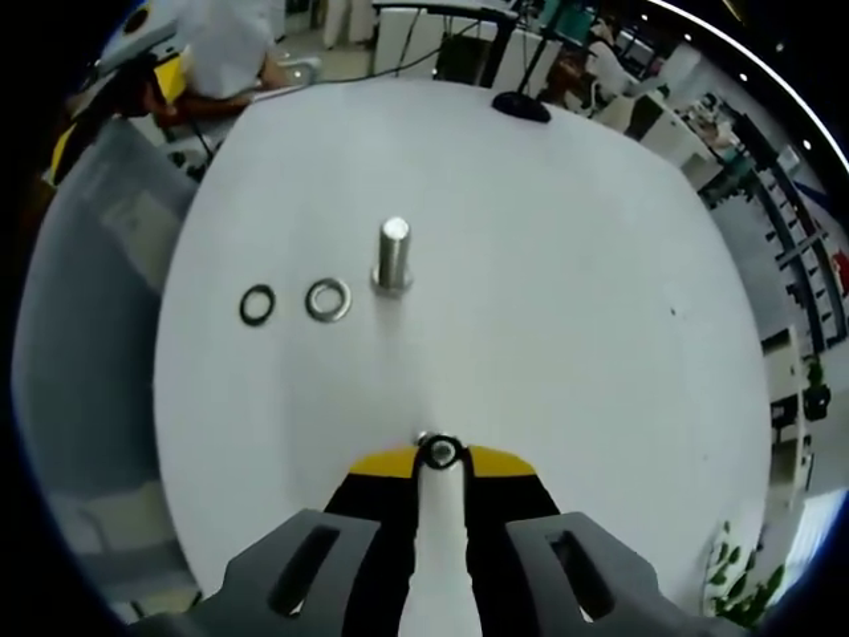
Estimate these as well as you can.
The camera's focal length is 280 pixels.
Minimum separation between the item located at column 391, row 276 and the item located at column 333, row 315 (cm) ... 2 cm
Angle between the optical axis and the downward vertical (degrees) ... 22 deg
